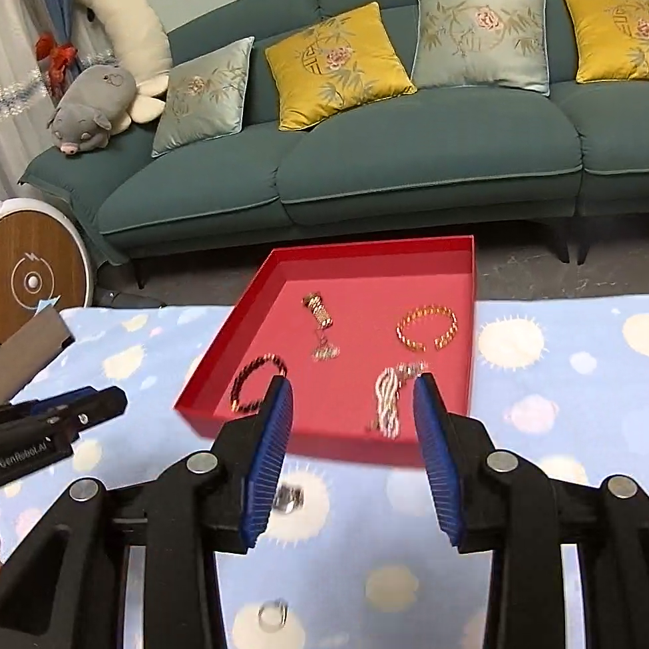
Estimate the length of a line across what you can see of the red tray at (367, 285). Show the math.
Physical size ≈ 24.4 cm
Edges: (215, 337), (471, 353)
Size in pixels = √((471 - 215)² + (353 - 337)²) = 256 px
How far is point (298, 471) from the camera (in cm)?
29.8
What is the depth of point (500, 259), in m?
1.051
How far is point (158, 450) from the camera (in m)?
0.340
